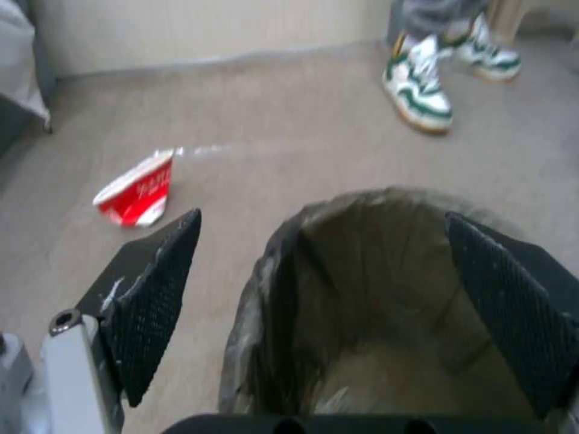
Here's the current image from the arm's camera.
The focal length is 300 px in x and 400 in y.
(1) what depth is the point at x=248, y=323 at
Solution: ~183 millimetres.
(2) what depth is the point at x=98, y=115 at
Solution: ~857 millimetres.
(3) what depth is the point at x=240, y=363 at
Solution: ~170 millimetres.
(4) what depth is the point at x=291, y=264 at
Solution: ~231 millimetres.
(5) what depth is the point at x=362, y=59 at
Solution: ~1051 millimetres.
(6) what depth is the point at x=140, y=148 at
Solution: ~758 millimetres.
